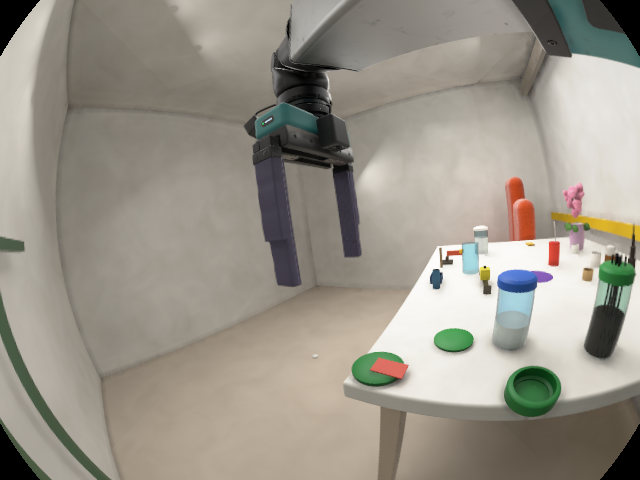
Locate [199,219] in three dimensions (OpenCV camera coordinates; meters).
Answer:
(-1.328, -0.226, 2.197)

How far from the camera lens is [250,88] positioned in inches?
74.15

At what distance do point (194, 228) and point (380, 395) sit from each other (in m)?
2.361

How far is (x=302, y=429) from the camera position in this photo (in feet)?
2.962

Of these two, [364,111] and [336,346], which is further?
[364,111]

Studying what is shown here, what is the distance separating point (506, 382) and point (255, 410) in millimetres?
1362

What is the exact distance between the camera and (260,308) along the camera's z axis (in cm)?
280.0

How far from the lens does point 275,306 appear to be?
2.977 metres

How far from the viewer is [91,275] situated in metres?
1.202

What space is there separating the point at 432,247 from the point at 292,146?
2.800 metres

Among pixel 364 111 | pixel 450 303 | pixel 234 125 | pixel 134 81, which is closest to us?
pixel 450 303

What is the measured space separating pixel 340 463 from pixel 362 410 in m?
0.383

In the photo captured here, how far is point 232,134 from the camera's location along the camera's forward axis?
255.1cm

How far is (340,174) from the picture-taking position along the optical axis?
29.8 centimetres

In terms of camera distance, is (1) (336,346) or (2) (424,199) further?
(2) (424,199)

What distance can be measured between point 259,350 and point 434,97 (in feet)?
11.559

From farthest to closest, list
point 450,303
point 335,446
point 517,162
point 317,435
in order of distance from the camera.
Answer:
point 517,162, point 317,435, point 335,446, point 450,303

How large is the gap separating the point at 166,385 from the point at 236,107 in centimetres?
293.6

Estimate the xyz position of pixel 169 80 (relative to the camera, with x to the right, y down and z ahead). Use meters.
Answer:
(-1.374, -1.456, 1.324)

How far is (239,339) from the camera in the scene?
6.766ft

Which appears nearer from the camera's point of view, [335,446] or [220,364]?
[335,446]

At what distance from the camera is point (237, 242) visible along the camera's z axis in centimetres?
259.8

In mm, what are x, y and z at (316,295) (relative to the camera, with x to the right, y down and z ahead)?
(-52, 828, 3247)
